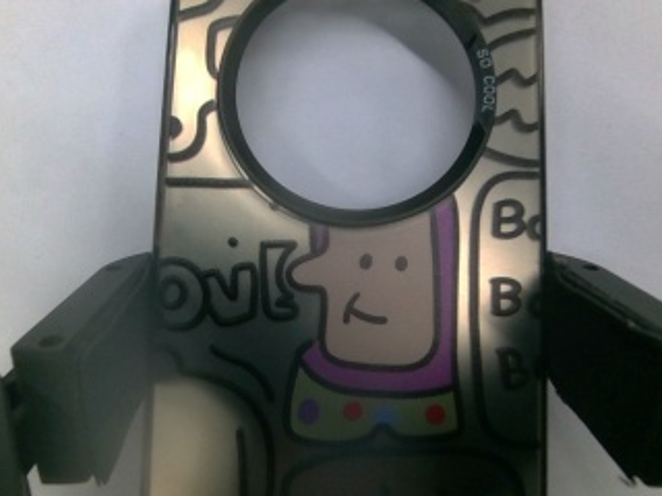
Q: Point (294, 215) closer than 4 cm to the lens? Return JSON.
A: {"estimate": false}
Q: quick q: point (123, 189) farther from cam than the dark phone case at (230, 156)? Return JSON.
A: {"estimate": true}
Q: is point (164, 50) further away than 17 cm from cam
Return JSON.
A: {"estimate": false}
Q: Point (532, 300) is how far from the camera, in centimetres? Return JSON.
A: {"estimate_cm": 8.1}
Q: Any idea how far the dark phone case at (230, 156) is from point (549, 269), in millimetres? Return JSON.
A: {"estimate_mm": 60}
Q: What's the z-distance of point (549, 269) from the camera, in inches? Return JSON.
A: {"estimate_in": 3.2}
